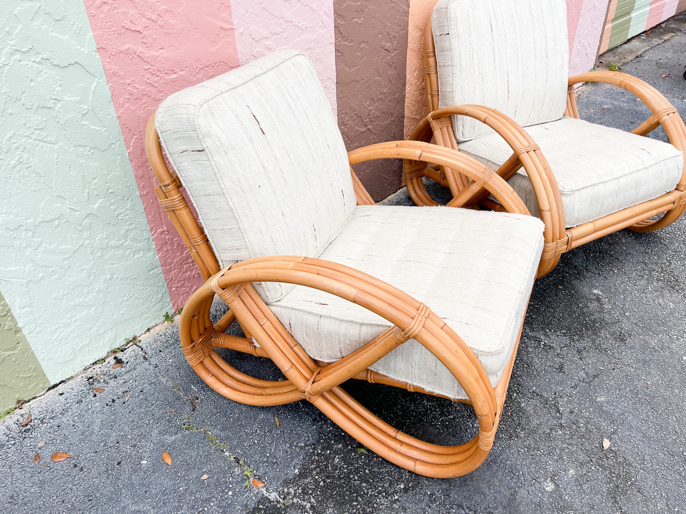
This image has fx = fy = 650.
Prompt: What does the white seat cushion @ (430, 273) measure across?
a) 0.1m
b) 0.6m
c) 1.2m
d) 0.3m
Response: b) 0.6m

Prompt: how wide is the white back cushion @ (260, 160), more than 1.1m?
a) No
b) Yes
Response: a) No

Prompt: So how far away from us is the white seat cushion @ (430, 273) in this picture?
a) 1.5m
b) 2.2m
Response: a) 1.5m

